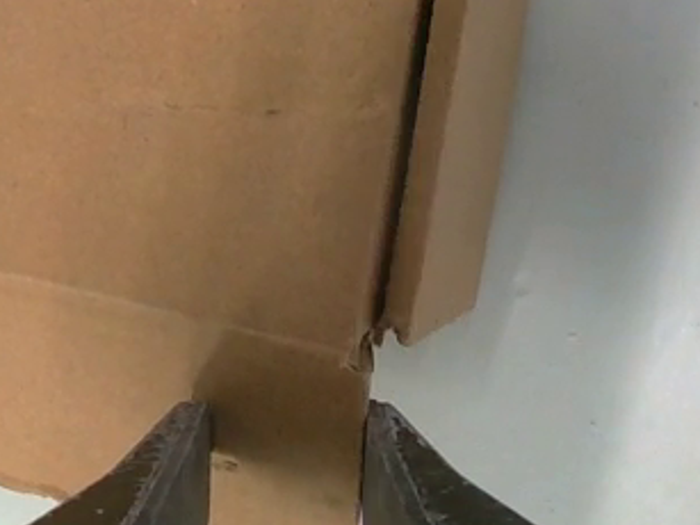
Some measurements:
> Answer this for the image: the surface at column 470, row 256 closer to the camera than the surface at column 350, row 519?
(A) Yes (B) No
(B) No
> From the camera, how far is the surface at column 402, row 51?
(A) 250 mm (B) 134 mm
(B) 134 mm
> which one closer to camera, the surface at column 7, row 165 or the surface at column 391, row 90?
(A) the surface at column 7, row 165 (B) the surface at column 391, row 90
(B) the surface at column 391, row 90
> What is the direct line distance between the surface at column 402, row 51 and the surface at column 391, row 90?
6 mm.
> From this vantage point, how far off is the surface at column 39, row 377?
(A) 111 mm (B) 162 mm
(B) 162 mm
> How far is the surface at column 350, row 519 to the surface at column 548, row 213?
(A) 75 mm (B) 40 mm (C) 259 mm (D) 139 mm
(A) 75 mm
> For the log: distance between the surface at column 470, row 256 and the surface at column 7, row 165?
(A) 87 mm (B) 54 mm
(A) 87 mm
